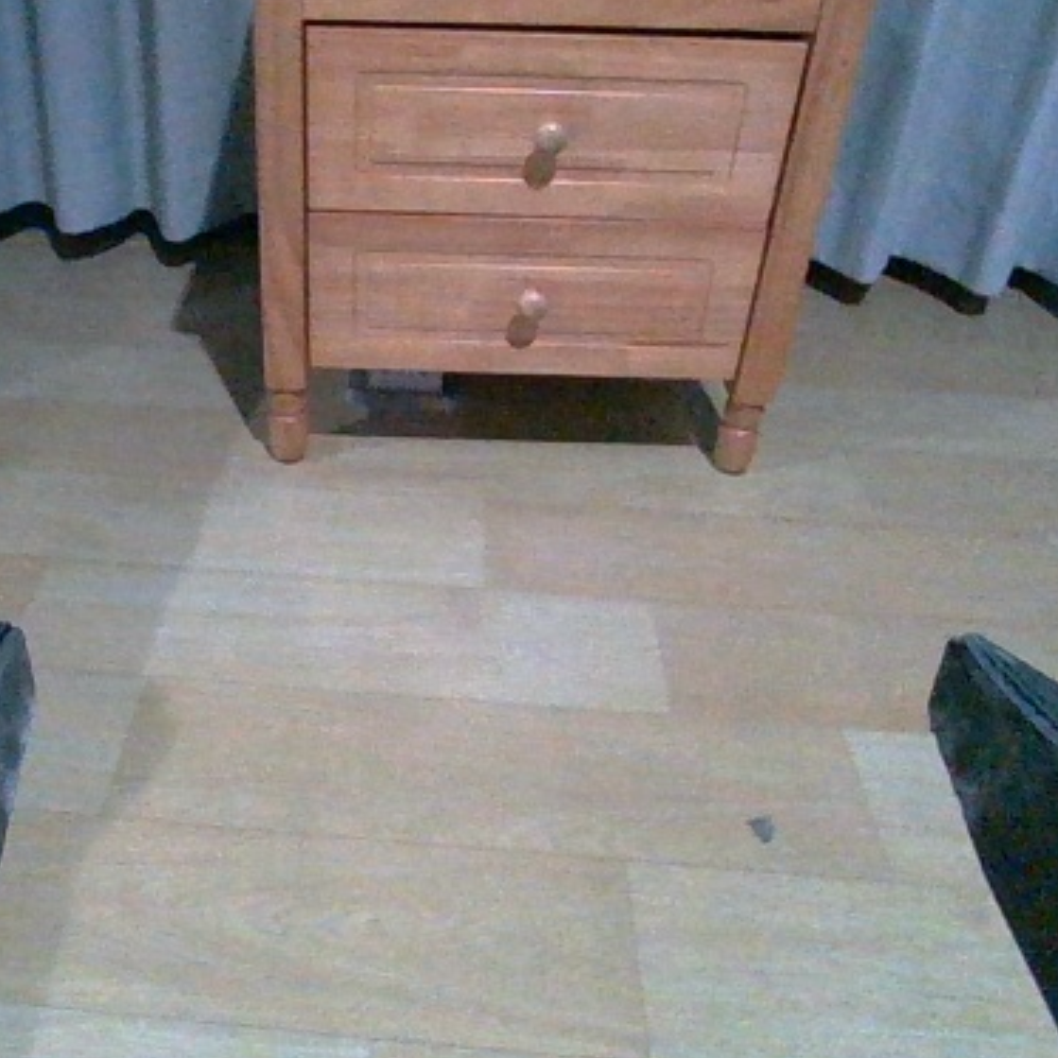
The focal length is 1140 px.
What's the overall length of the drawer located at 429,120?
[A] 10 centimetres
[B] 5 centimetres
[C] 19 centimetres
[D] 36 centimetres

D

I'd like to know the width of the drawer located at 429,120.
[A] 14 centimetres
[B] 63 centimetres
[C] 23 centimetres
[D] 38 centimetres

A

